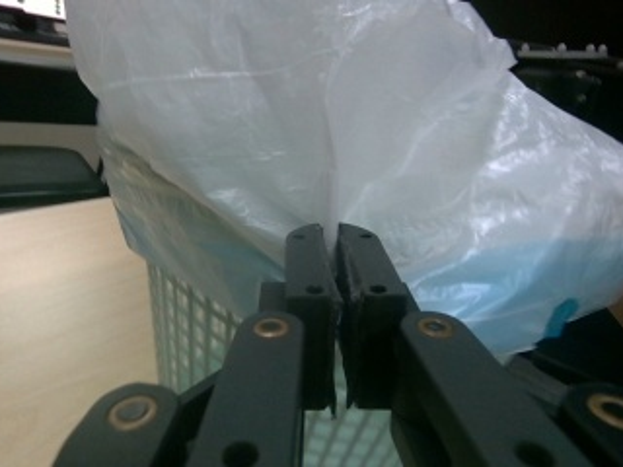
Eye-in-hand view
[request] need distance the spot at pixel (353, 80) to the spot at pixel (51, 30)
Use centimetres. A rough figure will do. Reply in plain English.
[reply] The distance of the spot at pixel (353, 80) from the spot at pixel (51, 30) is about 210 centimetres.
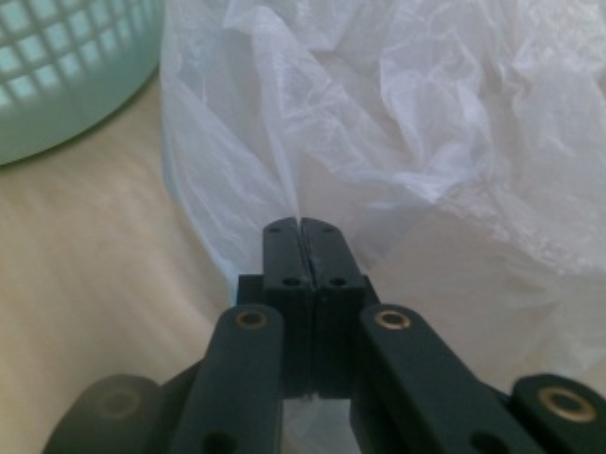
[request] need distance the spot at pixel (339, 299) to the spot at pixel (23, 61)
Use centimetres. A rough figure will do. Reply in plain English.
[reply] The distance of the spot at pixel (339, 299) from the spot at pixel (23, 61) is about 16 centimetres.
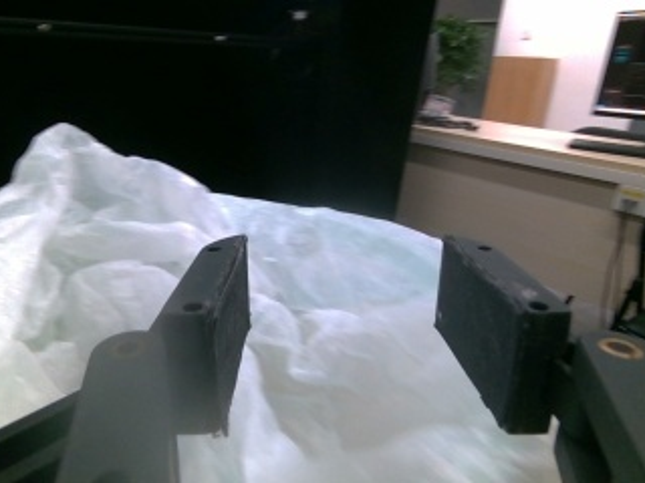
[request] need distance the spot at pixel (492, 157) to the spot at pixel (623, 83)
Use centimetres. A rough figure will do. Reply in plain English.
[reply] The distance of the spot at pixel (492, 157) from the spot at pixel (623, 83) is about 48 centimetres.
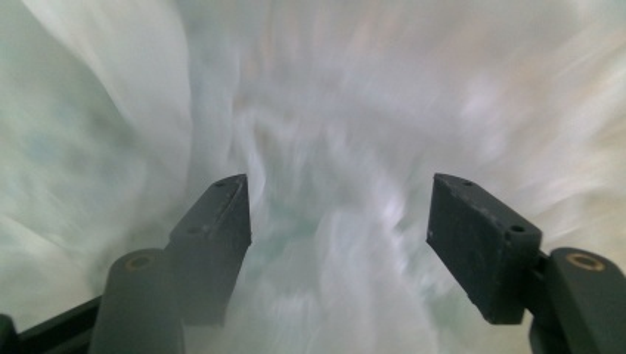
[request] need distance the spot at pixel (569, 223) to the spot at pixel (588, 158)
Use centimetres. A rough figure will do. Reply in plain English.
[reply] The distance of the spot at pixel (569, 223) from the spot at pixel (588, 158) is about 6 centimetres.
